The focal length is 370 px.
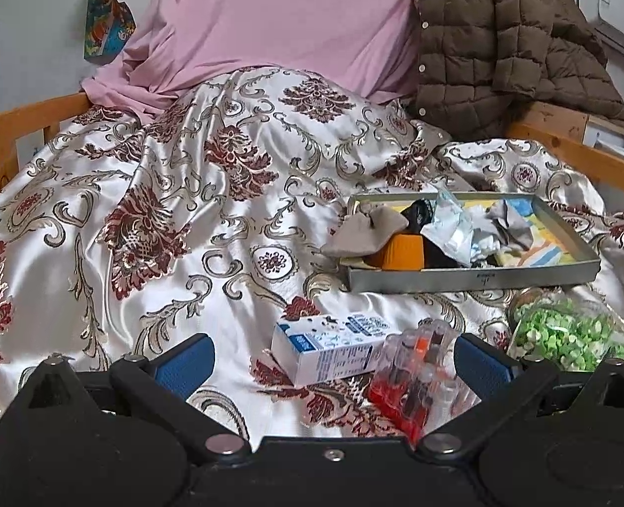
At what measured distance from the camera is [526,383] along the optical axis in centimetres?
7.8

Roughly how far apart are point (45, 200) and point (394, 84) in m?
1.203

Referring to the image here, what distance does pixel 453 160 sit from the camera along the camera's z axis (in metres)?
0.851

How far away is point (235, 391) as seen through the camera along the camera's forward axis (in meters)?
0.269

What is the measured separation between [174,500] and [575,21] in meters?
1.273

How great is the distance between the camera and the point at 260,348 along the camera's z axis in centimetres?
34.2

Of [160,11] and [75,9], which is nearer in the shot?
[160,11]

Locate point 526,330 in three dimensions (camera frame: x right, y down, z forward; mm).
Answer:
(211, 78, 318)

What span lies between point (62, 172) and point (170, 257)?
22.9cm

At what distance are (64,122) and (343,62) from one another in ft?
2.915

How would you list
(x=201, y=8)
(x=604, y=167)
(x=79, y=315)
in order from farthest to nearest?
1. (x=201, y=8)
2. (x=604, y=167)
3. (x=79, y=315)

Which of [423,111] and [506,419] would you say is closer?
[506,419]

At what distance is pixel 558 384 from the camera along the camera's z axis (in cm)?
7.9

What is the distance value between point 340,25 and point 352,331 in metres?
1.124

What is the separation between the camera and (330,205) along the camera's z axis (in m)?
0.671

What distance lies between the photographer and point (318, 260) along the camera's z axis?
0.511 meters

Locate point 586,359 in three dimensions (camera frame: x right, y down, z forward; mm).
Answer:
(254, 101, 268)

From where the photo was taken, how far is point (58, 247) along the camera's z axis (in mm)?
290

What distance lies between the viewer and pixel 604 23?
1.062 meters

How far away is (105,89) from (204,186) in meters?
0.545

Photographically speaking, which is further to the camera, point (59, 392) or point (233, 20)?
point (233, 20)

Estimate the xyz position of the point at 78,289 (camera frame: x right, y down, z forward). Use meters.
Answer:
(-0.220, 0.034, 0.300)

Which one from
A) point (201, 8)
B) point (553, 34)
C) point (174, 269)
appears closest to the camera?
point (174, 269)
